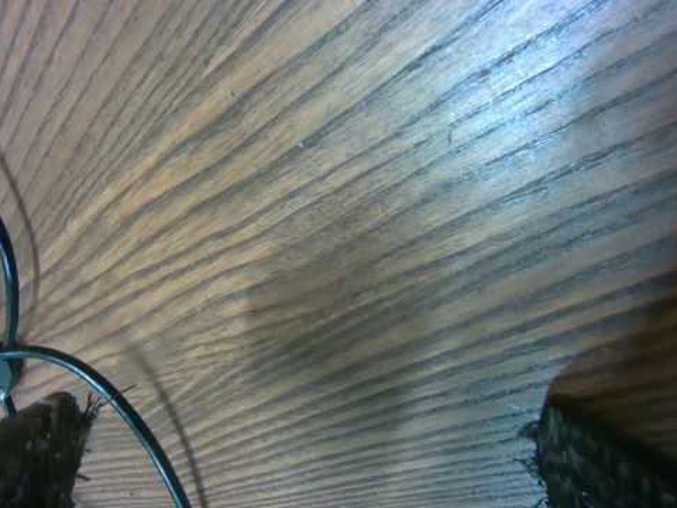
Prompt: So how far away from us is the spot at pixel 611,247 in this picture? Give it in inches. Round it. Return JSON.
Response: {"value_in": 3}

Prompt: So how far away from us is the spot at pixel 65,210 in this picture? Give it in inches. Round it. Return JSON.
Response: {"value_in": 7}

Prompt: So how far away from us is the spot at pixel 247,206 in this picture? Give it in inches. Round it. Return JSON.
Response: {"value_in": 5}

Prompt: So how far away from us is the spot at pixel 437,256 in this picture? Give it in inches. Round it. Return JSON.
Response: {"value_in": 4}

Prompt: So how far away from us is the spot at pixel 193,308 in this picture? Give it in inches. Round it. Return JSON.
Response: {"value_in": 6}

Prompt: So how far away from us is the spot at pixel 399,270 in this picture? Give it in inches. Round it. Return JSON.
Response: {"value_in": 4}

